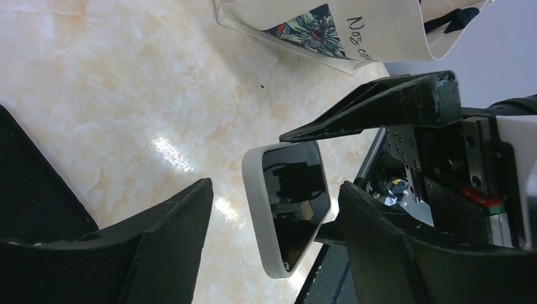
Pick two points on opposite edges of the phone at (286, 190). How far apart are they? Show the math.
Actual size ≈ 7.2 cm
Opposite edges: (277, 144), (301, 259)
Size in the image = √((301 − 277)² + (259 − 144)²) = 117 px
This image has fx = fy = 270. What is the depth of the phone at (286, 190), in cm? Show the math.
Depth = focal length × actual size ÷ size in the image = 270 × 7.2 ÷ 117 = 16.6 cm
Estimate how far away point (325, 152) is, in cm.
50.0
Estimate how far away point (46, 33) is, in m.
0.27
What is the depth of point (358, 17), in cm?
32.7
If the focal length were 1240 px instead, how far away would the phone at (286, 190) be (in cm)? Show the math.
Depth = focal length × actual size ÷ size in the image = 1240 × 7.2 ÷ 117 = 76.3 cm
